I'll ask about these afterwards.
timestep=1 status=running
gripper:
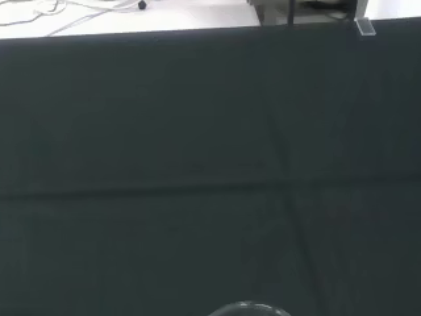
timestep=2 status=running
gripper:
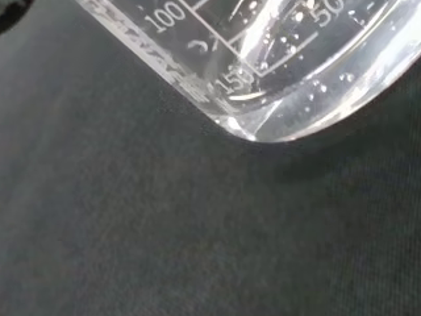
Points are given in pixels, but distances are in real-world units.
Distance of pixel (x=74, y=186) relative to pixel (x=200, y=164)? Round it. 6 cm or so.
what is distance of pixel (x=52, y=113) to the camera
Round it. Close to 28 cm.
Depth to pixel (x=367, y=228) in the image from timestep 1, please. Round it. 76 cm, roughly.
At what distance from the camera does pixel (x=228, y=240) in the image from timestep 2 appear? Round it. That's 15 cm.
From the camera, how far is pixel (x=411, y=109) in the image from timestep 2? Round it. Maybe 14 cm.
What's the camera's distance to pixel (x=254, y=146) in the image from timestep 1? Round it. I'd estimate 86 cm.
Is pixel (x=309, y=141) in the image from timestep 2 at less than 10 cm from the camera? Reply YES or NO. NO
